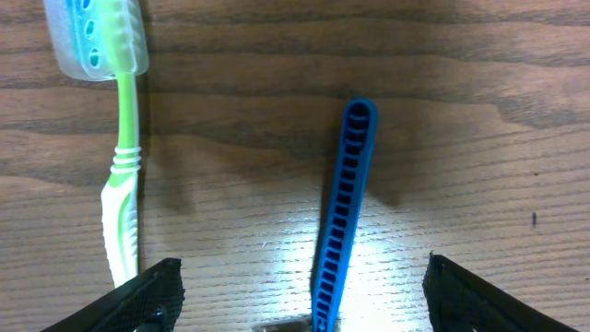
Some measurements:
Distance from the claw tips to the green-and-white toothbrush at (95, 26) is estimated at 96 mm.
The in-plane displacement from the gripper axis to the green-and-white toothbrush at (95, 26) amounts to 59 mm to the left and 71 mm up.
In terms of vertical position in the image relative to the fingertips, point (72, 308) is further down.
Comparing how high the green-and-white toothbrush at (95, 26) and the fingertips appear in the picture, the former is higher.
